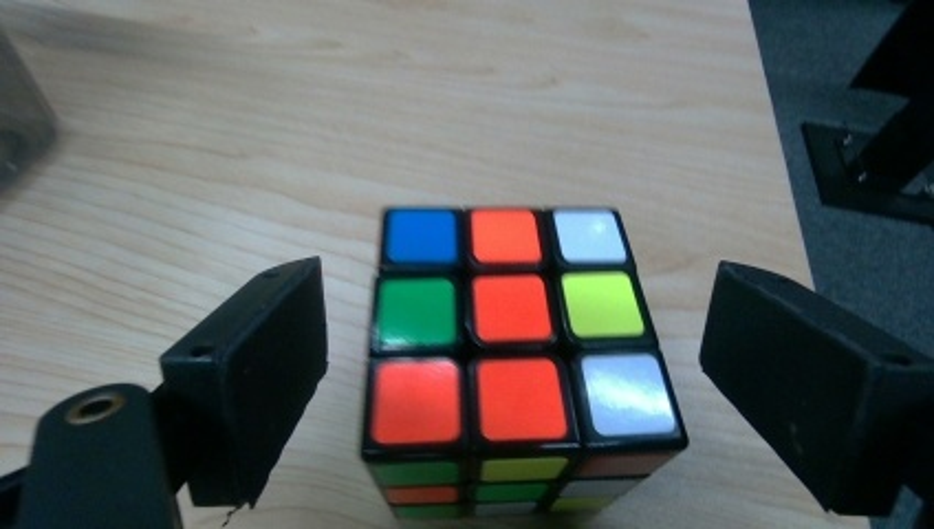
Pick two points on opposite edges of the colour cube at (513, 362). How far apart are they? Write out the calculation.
Actual size ≈ 5.4 cm
Endpoints: (371, 362), (664, 362)
Size in pixels = 664 − 371 = 293 px
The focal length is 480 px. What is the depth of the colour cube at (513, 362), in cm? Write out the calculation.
Distance = focal length × actual size / size in pixels = 480 × 5.4 / 293 = 8.8 cm
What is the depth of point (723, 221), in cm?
18.9
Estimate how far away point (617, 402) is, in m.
0.084
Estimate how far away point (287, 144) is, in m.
0.207
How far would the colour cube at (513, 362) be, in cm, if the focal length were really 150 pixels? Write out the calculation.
Distance = focal length × actual size / size in pixels = 150 × 5.4 / 293 = 2.8 cm
